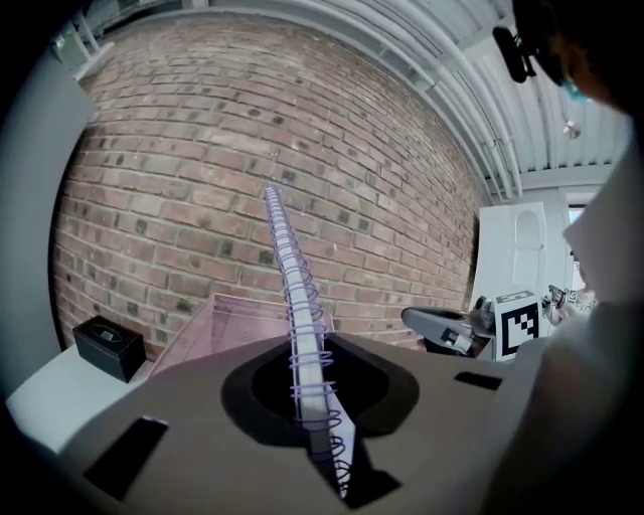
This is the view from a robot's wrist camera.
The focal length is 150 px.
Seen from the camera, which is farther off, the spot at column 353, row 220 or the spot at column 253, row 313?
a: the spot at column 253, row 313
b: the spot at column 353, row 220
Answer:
b
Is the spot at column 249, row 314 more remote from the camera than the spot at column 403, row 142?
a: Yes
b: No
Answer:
b
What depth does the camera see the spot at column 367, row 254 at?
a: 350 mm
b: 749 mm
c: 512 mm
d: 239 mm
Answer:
c
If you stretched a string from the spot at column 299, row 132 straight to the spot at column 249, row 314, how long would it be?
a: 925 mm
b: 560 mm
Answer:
b
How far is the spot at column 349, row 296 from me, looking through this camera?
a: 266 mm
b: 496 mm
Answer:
b
